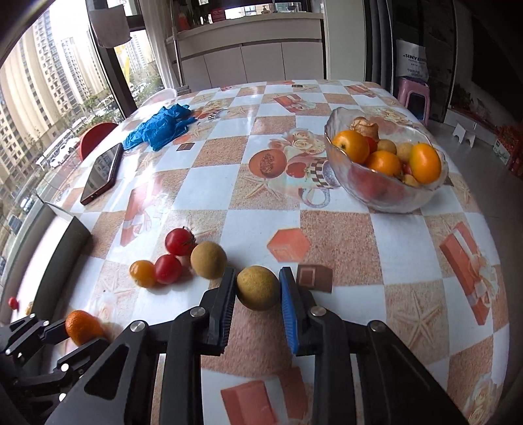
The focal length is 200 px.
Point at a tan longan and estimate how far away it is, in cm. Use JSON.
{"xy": [258, 288], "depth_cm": 10.5}
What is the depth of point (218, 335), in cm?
6.8
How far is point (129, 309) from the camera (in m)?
0.133
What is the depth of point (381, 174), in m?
0.111
